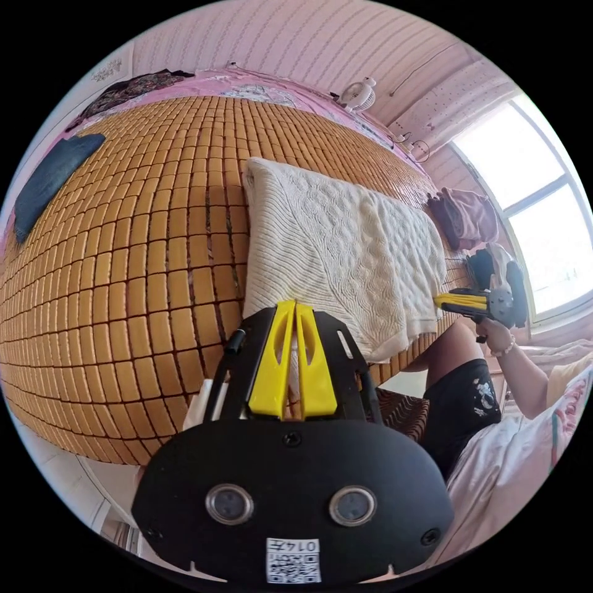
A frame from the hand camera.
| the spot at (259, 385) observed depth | 67 millimeters. |
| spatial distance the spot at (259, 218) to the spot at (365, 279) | 154 millimeters. |
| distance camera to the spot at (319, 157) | 328 millimeters. |
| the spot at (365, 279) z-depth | 223 millimeters. |
